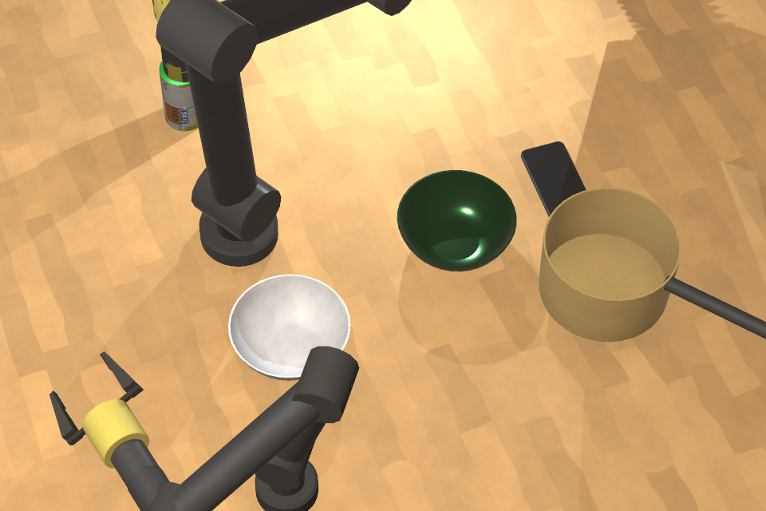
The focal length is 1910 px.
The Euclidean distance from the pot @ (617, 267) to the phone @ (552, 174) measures 0.19 m.
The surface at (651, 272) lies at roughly 2.88 m from the camera.
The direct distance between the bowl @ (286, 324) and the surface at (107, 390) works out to 0.28 m.
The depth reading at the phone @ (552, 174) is 2.97 m.
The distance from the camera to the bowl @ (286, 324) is 2.81 m.
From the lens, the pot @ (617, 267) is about 2.88 m away.
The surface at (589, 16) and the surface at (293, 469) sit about 1.04 m from each other.
